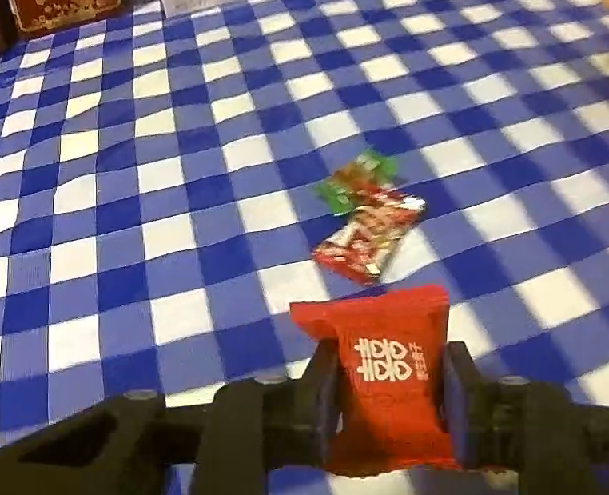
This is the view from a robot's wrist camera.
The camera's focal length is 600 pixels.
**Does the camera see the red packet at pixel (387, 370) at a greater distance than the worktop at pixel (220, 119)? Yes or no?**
No

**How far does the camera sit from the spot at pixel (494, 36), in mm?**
~430 mm

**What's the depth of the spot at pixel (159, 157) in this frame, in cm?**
~36.6 cm

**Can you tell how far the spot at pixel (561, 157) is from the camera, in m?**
~0.321 m

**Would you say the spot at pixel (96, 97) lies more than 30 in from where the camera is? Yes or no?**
No

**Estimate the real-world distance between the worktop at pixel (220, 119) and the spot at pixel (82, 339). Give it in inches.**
~7.2 in

